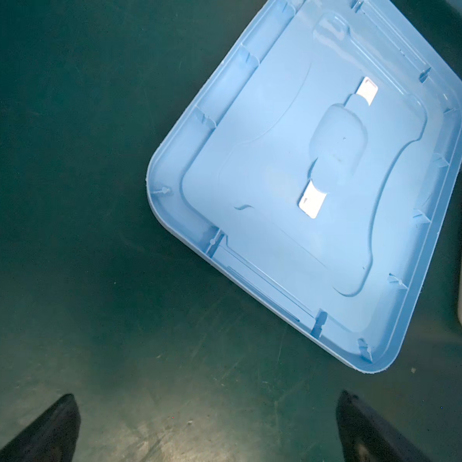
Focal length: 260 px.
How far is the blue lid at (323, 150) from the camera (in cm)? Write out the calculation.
Actual size: about 24.9 cm
Edge pixels: (215, 70), (437, 235)
Size in the image = sqrt((437 - 215)^2 + (235 - 70)^2) = 277 px
Distance = focal length * actual size / size in the image = 260 * 24.9 / 277 = 23.4 cm
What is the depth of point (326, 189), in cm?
22.6
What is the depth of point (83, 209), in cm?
17.2
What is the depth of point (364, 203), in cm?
23.7
